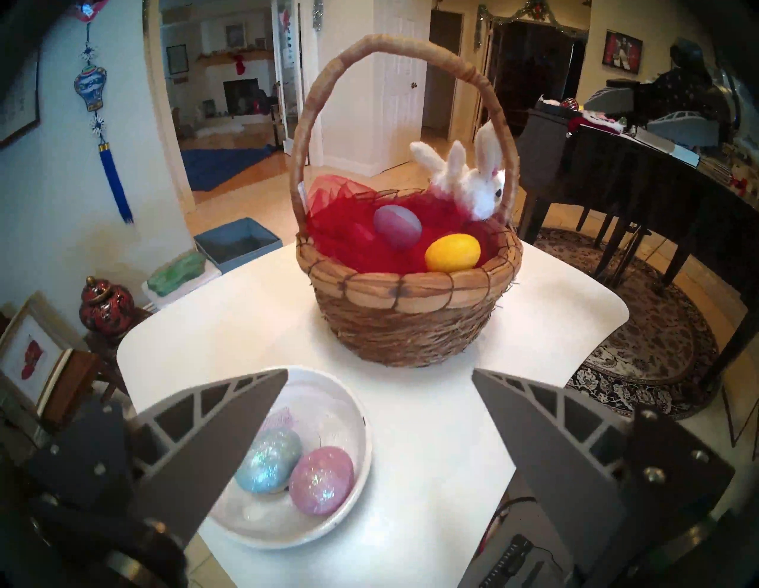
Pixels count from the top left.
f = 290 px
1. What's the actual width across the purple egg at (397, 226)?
around 5.0 cm
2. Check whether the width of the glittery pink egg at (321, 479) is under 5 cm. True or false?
true
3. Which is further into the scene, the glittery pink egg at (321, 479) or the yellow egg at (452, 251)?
the yellow egg
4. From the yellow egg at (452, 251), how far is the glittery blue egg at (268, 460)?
around 21.9 cm
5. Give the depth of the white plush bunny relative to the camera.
around 30.8 cm
